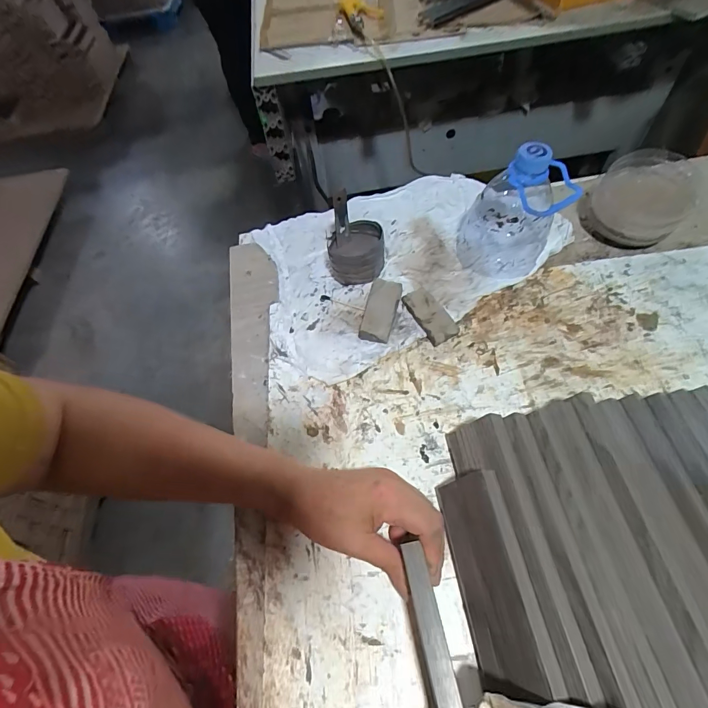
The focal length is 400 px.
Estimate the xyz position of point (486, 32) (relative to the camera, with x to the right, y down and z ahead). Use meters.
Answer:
(0.299, -0.724, 0.900)

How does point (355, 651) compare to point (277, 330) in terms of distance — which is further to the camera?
point (277, 330)

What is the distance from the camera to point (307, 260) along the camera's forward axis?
1.704 feet

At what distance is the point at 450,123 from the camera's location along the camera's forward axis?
137.6 centimetres

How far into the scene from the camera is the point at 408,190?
558 mm

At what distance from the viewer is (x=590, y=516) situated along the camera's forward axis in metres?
0.293

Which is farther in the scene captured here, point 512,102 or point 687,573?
point 512,102

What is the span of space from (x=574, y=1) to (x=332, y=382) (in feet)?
3.562

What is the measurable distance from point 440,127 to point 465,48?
488 millimetres

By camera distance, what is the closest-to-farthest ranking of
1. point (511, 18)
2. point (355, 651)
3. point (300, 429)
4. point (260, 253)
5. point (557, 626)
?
point (557, 626)
point (355, 651)
point (300, 429)
point (260, 253)
point (511, 18)

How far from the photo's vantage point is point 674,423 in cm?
32.2

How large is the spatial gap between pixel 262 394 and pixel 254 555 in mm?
152

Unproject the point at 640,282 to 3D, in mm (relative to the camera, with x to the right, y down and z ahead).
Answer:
(325, -81, 454)

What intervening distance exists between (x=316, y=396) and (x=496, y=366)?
18.8 centimetres

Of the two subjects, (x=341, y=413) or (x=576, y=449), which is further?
(x=341, y=413)

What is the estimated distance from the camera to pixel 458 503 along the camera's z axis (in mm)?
324

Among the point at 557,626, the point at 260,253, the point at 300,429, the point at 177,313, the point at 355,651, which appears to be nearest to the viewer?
the point at 557,626

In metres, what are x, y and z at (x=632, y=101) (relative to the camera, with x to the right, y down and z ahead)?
(0.941, -0.854, 1.352)

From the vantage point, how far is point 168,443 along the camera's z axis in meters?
0.308

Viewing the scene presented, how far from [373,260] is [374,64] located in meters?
0.696

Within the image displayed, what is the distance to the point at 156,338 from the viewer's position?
2.014 m

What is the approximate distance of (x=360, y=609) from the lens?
1.014 ft

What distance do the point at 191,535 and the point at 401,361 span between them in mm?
1054
